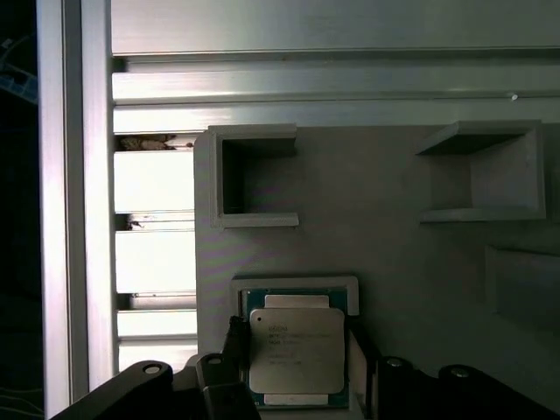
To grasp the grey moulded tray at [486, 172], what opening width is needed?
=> 47 millimeters
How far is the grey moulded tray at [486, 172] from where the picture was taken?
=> 155 millimeters
